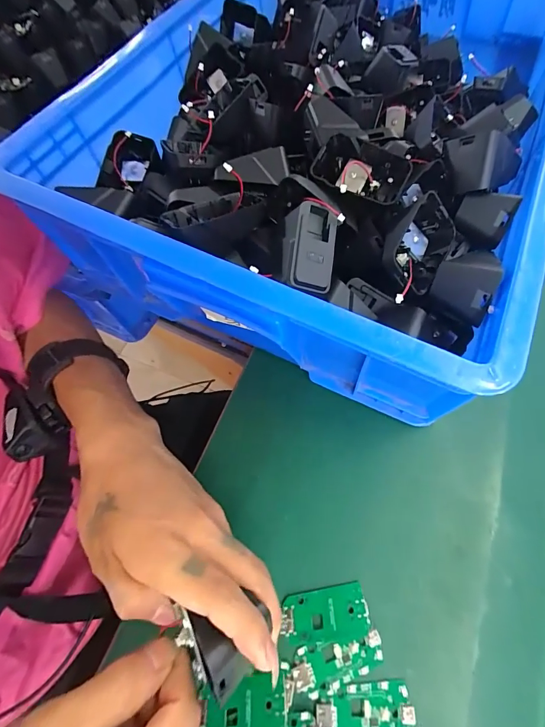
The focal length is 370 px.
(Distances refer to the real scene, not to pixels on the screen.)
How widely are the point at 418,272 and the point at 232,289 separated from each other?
0.432 ft

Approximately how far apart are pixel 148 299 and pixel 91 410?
14.4cm

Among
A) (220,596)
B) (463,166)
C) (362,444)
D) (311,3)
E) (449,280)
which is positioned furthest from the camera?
(311,3)

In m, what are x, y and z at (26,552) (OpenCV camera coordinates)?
(-0.213, 0.164, 0.382)

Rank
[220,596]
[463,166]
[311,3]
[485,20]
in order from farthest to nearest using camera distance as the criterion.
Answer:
1. [485,20]
2. [311,3]
3. [463,166]
4. [220,596]

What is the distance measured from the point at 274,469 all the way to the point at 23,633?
279 millimetres

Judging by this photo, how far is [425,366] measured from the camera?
0.667 feet

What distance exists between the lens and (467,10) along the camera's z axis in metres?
0.495

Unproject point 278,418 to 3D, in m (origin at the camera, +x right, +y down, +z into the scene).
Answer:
(0.010, 0.048, 0.361)

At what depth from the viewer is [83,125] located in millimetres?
325

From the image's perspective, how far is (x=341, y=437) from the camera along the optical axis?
350 millimetres

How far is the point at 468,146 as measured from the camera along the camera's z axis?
0.253m

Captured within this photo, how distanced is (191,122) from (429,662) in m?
0.499

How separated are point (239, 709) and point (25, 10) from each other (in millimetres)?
859

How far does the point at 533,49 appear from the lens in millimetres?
496

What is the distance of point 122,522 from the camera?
23.2 centimetres

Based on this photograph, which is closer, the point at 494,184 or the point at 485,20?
the point at 494,184

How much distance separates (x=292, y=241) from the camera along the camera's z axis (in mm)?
249

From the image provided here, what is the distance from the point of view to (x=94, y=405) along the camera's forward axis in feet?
0.957

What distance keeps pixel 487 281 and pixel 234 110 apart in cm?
28.8

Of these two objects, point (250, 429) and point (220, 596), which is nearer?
point (220, 596)

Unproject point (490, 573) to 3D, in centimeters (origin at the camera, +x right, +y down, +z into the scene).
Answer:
(17.1, 15.9, 28.6)
